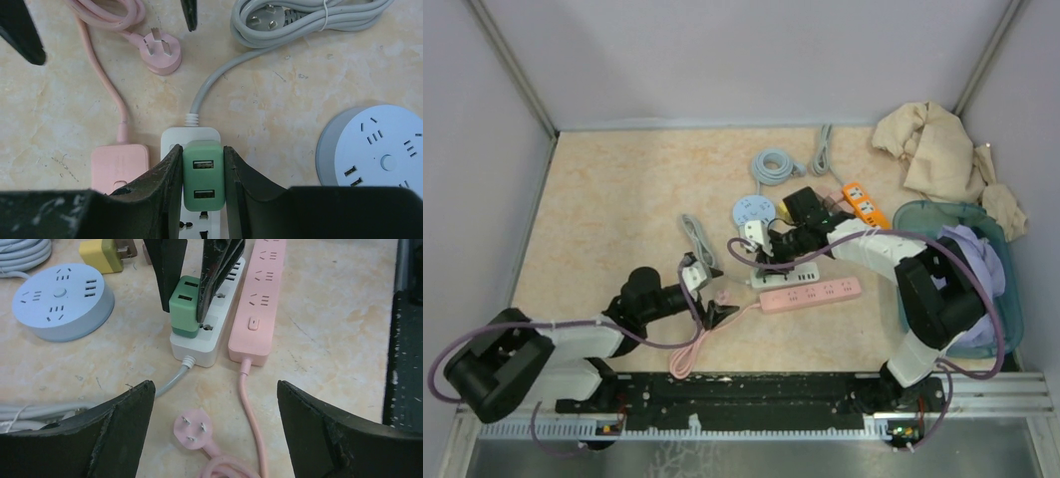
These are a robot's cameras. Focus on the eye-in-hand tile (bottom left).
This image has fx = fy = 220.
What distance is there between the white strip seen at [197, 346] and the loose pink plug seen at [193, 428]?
Close to 79 mm.
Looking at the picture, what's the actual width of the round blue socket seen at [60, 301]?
Close to 101 mm.
